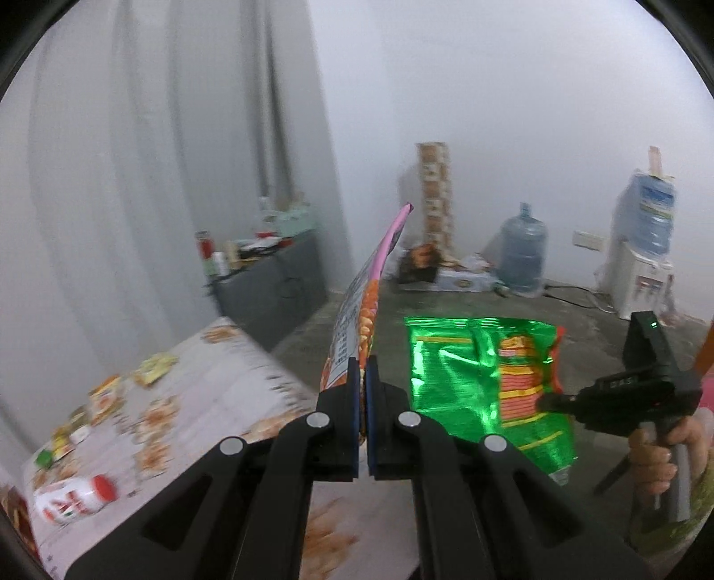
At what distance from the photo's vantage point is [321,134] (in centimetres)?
117.4

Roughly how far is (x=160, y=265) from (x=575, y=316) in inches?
74.72

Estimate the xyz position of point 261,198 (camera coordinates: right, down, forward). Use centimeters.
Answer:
(-51.4, -55.0, 135.1)

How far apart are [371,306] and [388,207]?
163.8 cm

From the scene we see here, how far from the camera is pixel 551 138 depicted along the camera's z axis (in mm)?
975

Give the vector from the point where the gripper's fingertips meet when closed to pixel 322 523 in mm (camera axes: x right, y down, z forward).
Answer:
(-33, 180, 68)

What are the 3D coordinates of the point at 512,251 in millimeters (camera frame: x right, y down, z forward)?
(829, -260, 1283)

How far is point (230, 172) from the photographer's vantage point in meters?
1.158

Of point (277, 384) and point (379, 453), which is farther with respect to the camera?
point (277, 384)

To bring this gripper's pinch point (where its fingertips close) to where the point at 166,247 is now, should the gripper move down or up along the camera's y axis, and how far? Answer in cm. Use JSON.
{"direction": "up", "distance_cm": 24.4}

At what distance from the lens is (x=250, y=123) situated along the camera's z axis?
44.95 inches

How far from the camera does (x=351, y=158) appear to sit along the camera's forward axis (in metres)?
1.304

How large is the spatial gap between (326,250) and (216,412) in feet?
4.107

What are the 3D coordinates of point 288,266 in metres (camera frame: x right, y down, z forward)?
(-0.321, -0.159, 1.264)

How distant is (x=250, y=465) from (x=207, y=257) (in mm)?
1242

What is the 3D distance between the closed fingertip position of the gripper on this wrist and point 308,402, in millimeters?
268

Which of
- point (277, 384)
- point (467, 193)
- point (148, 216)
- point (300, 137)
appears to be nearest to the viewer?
point (277, 384)

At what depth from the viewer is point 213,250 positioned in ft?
3.749

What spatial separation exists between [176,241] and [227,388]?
0.835 m

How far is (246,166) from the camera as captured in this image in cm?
122.4

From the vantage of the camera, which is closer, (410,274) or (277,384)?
(277,384)

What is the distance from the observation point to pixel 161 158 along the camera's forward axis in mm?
769

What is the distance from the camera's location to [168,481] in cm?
23.5

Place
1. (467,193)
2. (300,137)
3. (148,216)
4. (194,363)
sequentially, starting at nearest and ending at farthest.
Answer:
(194,363) < (148,216) < (300,137) < (467,193)

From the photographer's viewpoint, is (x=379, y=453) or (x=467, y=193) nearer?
(x=379, y=453)

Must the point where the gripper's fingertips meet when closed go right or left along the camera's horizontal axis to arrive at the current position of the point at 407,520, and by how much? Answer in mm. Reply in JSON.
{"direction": "right", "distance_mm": 48}

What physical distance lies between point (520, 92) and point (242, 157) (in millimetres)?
1512
